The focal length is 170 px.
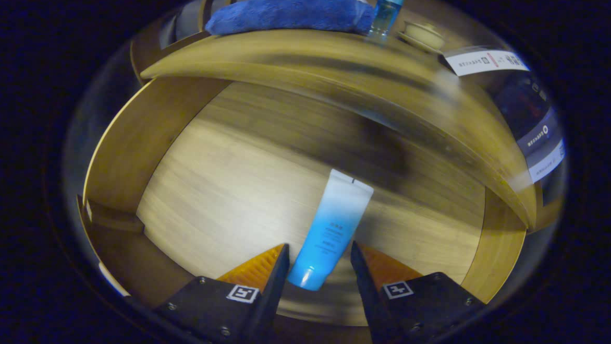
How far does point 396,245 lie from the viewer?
150 millimetres

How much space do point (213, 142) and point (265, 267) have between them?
0.165 meters

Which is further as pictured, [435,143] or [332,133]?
[332,133]

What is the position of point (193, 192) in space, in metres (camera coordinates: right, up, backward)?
(-0.126, -0.025, -0.160)

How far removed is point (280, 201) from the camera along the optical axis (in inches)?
6.43

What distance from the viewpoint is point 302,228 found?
15.6cm

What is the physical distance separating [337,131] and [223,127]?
14.1 cm

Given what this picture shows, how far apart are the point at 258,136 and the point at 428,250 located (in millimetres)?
259

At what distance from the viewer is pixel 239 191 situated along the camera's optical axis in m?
0.165

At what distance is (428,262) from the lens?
5.52 inches

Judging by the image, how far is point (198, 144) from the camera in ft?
0.594

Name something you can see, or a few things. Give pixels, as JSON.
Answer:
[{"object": "blue-and-white tube", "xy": [330, 230]}, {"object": "wooden drawer", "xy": [138, 141]}, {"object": "folded blue towel", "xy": [290, 12]}, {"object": "small pale lidded bowl", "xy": [424, 34]}, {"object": "countertop", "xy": [305, 52]}, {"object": "clear blue bottle", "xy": [385, 13]}]

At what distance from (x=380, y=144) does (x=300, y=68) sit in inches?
6.12

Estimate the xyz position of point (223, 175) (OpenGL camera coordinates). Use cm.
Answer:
(-8.9, -0.3, -17.0)

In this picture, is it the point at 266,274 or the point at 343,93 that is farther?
the point at 266,274

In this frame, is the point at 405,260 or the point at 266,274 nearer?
the point at 266,274

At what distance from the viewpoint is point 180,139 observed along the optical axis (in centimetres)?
18.3

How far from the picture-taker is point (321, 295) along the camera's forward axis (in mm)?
130
